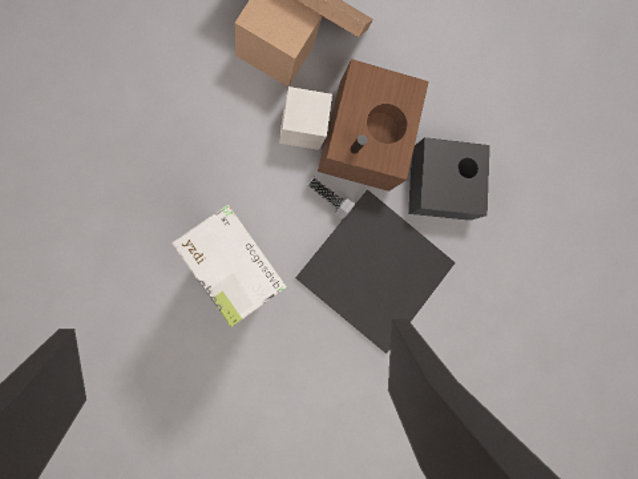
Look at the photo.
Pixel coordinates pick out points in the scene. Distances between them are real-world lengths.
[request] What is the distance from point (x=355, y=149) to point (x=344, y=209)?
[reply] About 5.8 cm.
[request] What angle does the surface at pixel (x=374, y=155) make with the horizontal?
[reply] About 0°.
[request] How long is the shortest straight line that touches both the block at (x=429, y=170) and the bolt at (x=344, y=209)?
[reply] About 5.5 cm.
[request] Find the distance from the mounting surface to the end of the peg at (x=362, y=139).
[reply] About 2.5 cm.
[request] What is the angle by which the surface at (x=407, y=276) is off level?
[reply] About 0°.
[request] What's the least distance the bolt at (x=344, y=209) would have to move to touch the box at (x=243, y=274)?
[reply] About 8.2 cm.
